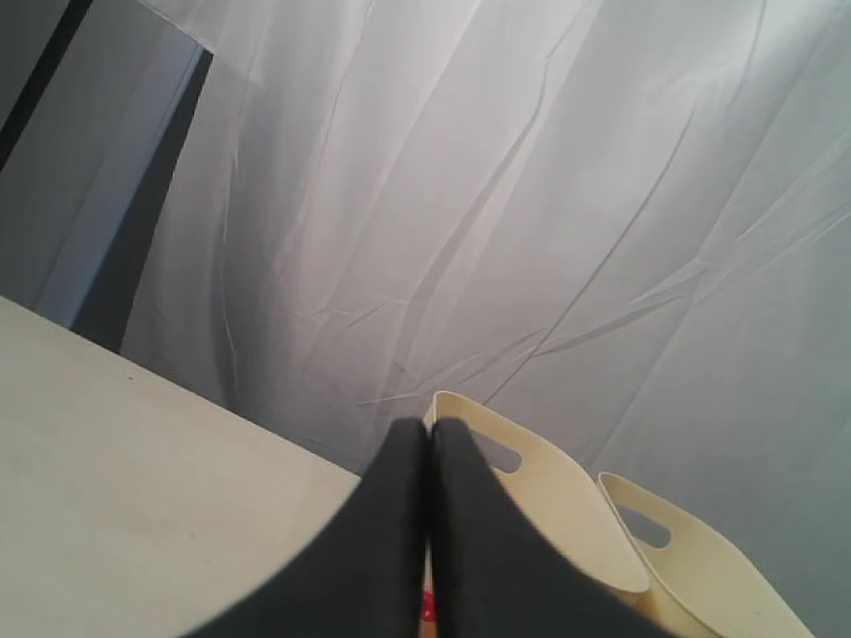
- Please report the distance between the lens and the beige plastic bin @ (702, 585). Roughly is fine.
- The scene depth at the beige plastic bin @ (702, 585) is 680 millimeters.
